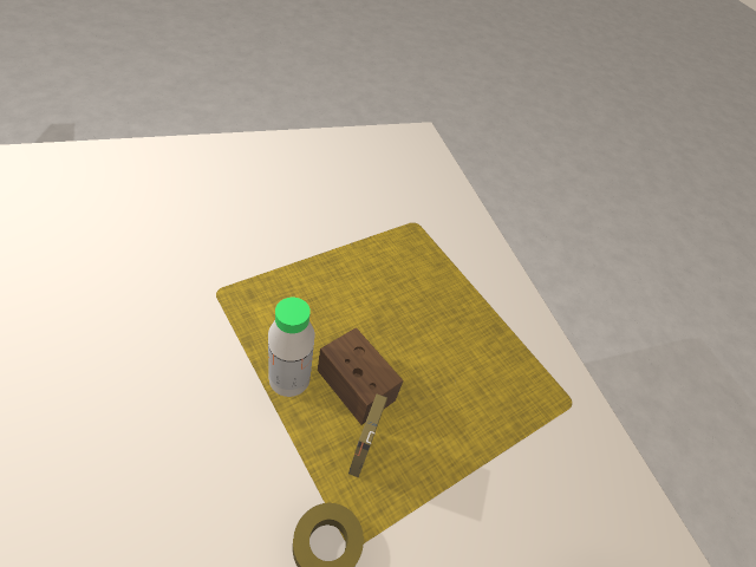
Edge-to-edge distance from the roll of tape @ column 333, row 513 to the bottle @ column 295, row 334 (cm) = 11.4 cm
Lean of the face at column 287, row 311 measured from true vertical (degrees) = 90°
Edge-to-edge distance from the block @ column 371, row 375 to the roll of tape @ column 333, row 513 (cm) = 8.4 cm
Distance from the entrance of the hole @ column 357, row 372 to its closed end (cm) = 1.1 cm
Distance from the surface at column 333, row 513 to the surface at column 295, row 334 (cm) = 15.7 cm
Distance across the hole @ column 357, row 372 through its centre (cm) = 1.0 cm
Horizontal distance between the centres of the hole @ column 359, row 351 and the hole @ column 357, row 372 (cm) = 2.5 cm
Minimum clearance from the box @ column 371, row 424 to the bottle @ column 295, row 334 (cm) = 7.4 cm
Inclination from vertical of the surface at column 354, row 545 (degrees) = 90°
